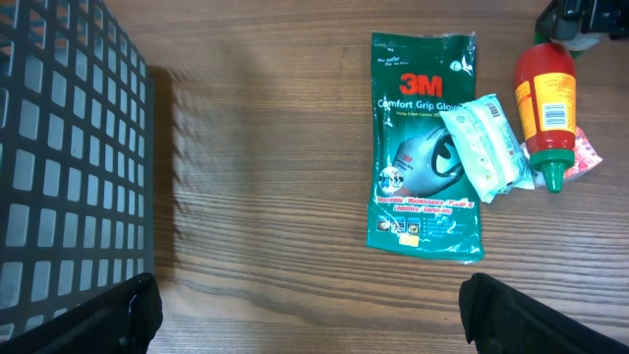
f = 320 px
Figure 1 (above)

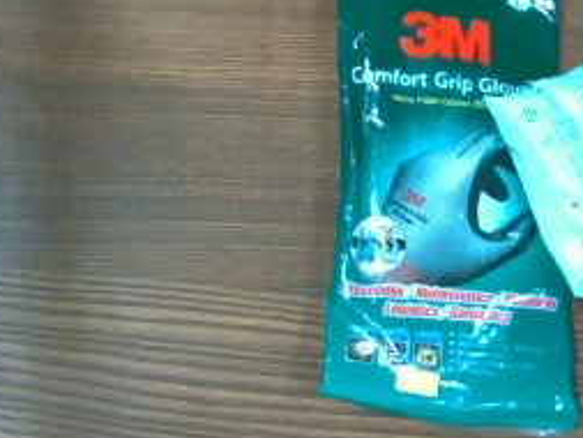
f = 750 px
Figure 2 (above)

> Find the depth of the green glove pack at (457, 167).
Around 17in.
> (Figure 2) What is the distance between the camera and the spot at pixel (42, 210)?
Around 17in.
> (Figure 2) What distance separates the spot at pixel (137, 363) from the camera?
Around 16in.
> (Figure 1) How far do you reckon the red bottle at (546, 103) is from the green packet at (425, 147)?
Around 5in.
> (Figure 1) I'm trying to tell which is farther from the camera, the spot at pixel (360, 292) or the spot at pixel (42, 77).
The spot at pixel (360, 292).
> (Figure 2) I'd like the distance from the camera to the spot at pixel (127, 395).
Around 16in.
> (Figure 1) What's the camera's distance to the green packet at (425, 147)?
Around 16in.
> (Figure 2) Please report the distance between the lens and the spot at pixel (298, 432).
Around 16in.
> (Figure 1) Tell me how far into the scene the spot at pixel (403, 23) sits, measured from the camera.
Around 18in.
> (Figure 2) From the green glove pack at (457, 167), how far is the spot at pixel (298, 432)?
Around 7in.
